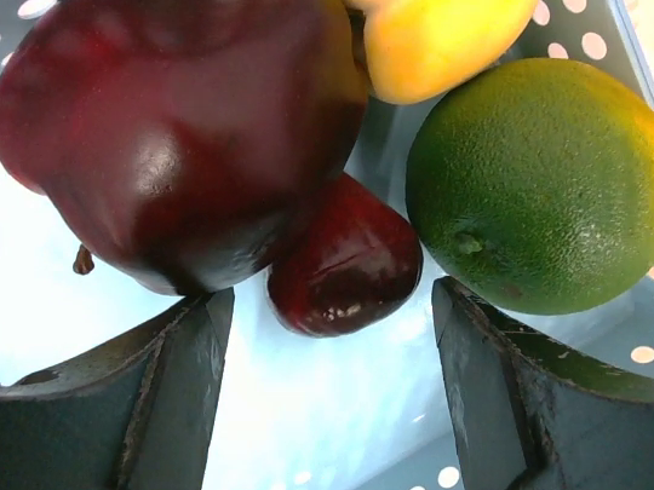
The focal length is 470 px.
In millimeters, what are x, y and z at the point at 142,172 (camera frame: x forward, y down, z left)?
(91, -14, 36)

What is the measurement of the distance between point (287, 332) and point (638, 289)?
140mm

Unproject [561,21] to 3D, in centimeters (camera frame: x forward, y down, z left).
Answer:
(13.8, -6.7, -7.0)

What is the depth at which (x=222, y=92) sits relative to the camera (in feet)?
0.301

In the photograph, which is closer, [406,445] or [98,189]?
[98,189]

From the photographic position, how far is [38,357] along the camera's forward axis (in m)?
0.173

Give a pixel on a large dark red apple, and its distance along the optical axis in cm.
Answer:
(168, 119), 9.0 cm

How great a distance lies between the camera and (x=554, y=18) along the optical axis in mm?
139

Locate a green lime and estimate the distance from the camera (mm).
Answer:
(543, 185), 115 mm

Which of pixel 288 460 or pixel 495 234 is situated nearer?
pixel 495 234

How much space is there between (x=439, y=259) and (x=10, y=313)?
15.0 cm

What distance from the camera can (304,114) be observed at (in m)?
0.100

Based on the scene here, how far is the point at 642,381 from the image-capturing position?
70mm

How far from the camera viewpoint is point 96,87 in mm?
92

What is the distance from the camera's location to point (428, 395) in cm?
19.7

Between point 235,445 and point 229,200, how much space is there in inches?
5.21

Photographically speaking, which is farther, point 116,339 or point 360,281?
point 360,281

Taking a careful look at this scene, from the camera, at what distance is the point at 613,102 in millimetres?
116

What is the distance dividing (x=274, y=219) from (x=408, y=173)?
59mm

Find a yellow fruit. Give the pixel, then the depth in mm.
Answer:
(426,3), 111 mm

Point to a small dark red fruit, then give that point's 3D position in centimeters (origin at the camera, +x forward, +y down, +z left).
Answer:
(344, 270), at (12.9, 0.7, -0.5)
